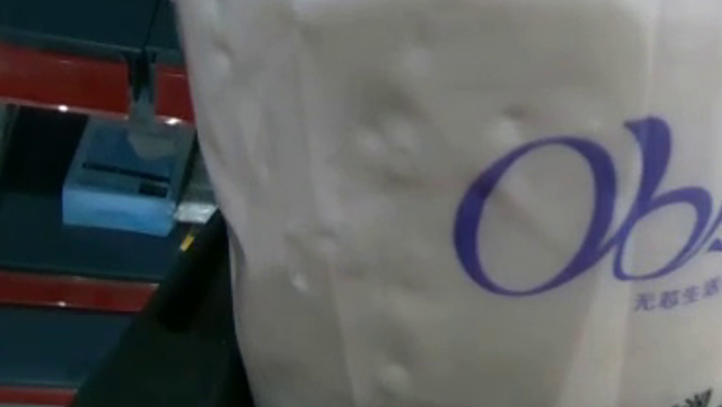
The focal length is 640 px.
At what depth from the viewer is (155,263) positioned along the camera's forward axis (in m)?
0.781

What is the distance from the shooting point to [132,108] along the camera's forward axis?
43.7 centimetres

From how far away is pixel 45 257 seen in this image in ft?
2.519

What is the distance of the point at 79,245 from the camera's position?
77.8 cm

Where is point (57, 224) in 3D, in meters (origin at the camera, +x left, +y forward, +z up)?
(0.340, 0.781, -0.022)

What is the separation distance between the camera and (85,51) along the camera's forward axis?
1.361ft

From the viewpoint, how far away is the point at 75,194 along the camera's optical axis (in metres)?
0.761

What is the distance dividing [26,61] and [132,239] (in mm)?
400

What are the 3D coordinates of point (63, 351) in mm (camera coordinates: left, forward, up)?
(461, 1091, -230)

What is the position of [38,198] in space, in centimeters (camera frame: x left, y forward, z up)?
(36.5, 78.8, 0.7)

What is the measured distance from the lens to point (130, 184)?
77.5cm

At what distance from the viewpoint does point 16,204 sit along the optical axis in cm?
78.1

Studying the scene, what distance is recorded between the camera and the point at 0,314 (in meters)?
1.094
